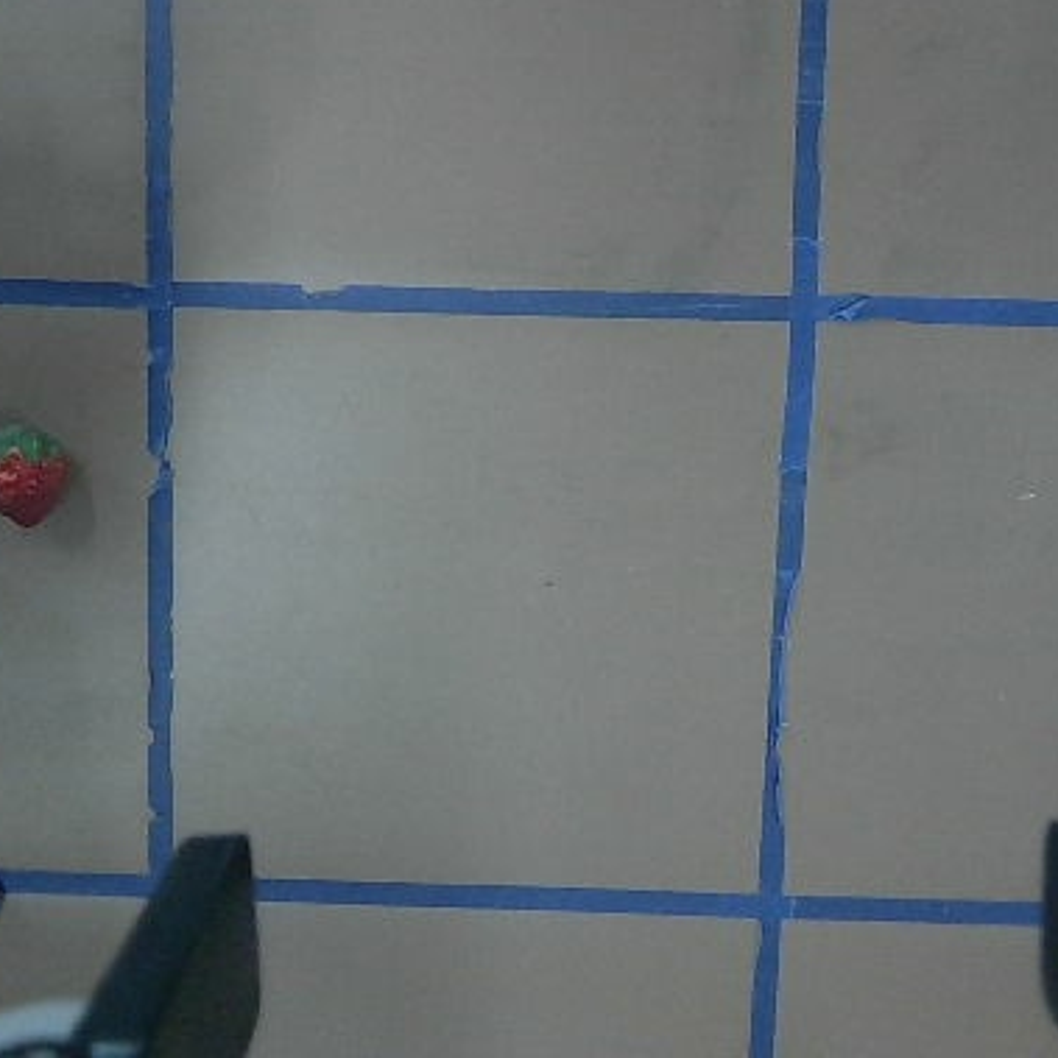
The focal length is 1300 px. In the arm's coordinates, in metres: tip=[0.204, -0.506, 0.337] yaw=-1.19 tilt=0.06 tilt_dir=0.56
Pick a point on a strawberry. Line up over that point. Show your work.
Strawberry: at (26, 470)
Spot straight below the gripper: (594, 502)
Error right in the picture ~ -0.206 m
Error up in the picture ~ 0.021 m
Picture right, in the arm's axes = (cos(yaw), sin(yaw)) = (cos(-1.19), sin(-1.19)) = (0.372, -0.928)
Picture up, in the arm's axes = (-sin(yaw), cos(yaw)) = (0.928, 0.372)
Move = error right * picture right + error up * picture up = -0.206 * (0.372, -0.928) + 0.021 * (0.928, 0.372) = (-0.057, 0.199) m
Target = tip + move = (0.204, -0.506) + (-0.057, 0.199) = (0.147, -0.307) m
Distance to move = sqrt((-0.057)**2 + 0.199**2) = 0.207 m
Lined up to begin with (within 0.02 m)? 0.207 >= 0.02, so no
